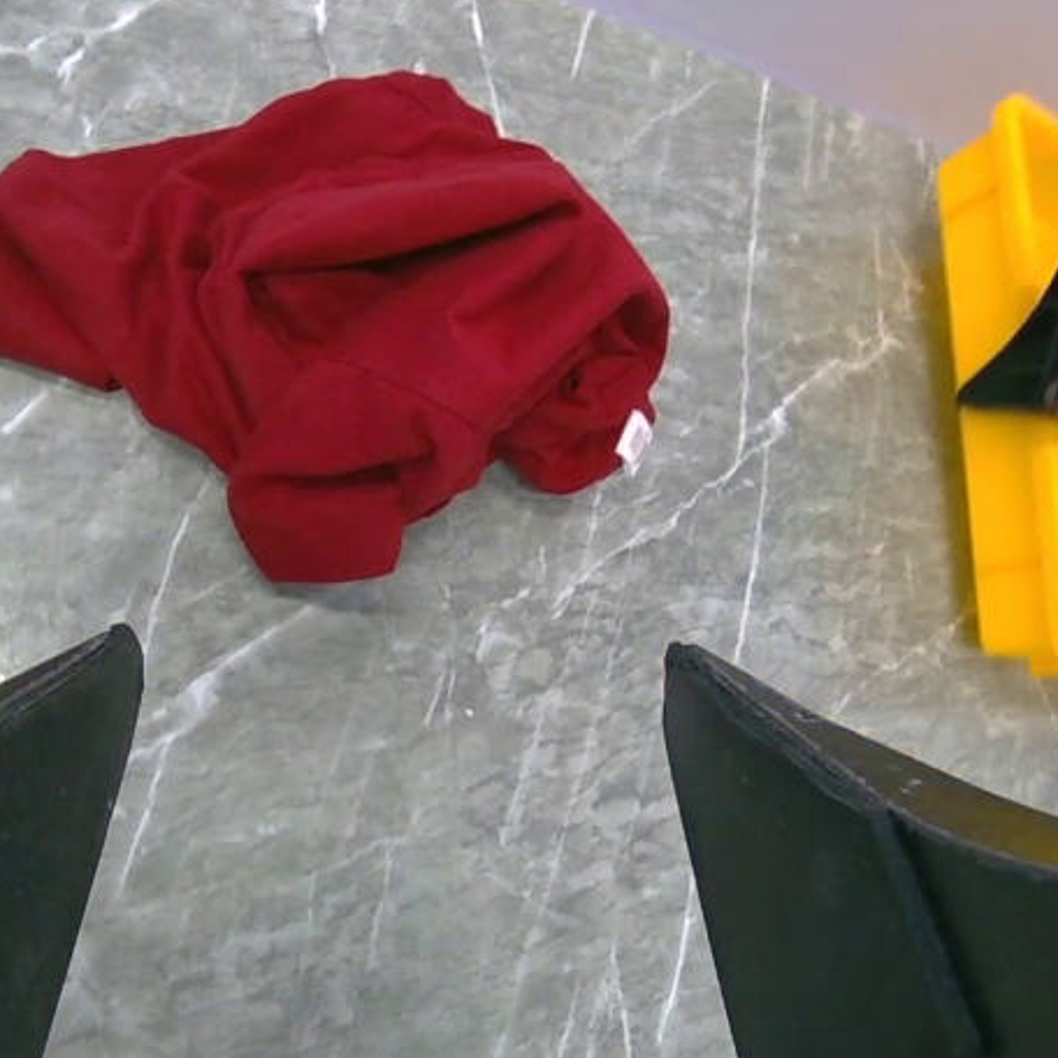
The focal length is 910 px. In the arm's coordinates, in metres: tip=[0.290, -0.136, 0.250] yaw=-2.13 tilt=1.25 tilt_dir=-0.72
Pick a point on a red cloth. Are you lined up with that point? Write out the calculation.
Red cloth: at (363, 295)
Spot straight below the gripper: (151, 774)
Offset right in the image ≈ 0.049 m
Offset up in the image ≈ 0.183 m
Image right, in the arm's axes = (cos(yaw), sin(yaw)) = (cos(-2.13), sin(-2.13)) = (-0.531, -0.848)
Image up, in the arm's axes = (-sin(yaw), cos(yaw)) = (0.848, -0.531)
Move = offset right · image right + offset up · image up = 0.049 · (-0.531, -0.848) + 0.183 · (0.848, -0.531) = (0.129, -0.139) m
Target = tip + move = (0.290, -0.136) + (0.129, -0.139) = (0.419, -0.275) m
Length of the move = √(0.129² + (-0.139)²) = 0.190 m
Lined up (within 0.02 m)? 0.190 ≥ 0.02, so no
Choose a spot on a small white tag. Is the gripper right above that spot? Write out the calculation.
Small white tag: at (636, 435)
Spot straight below the gripper: (151, 774)
Offset right in the image ≈ 0.204 m
Offset up in the image ≈ 0.169 m
Image right, in the arm's axes = (cos(yaw), sin(yaw)) = (cos(-2.13), sin(-2.13)) = (-0.531, -0.848)
Image up, in the arm's axes = (-sin(yaw), cos(yaw)) = (0.848, -0.531)
Move = offset right · image right + offset up · image up = 0.204 · (-0.531, -0.848) + 0.169 · (0.848, -0.531) = (0.035, -0.263) m
Target = tip + move = (0.290, -0.136) + (0.035, -0.263) = (0.325, -0.399) m
Length of the move = √(0.035² + (-0.263)²) = 0.265 m
Lined up (within 0.02 m)? 0.265 ≥ 0.02, so no
